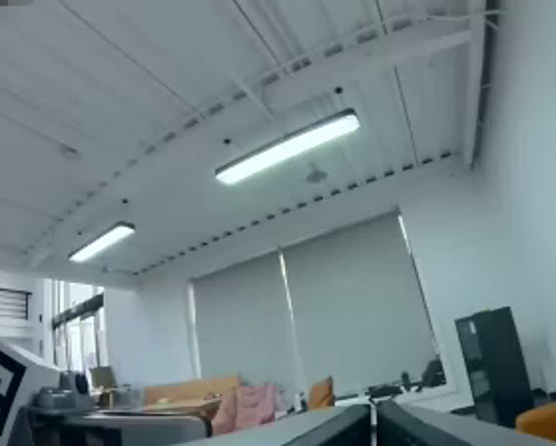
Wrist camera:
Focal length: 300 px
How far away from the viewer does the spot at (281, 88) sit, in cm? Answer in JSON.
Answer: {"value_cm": 207.6}
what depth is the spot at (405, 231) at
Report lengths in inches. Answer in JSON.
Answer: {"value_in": 127.9}
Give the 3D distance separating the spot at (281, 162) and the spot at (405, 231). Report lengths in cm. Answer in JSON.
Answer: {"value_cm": 158.9}
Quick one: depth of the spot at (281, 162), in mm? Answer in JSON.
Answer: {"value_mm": 3062}
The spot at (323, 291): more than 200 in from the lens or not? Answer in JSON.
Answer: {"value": false}
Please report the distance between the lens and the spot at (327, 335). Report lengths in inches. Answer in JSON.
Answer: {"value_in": 136.5}
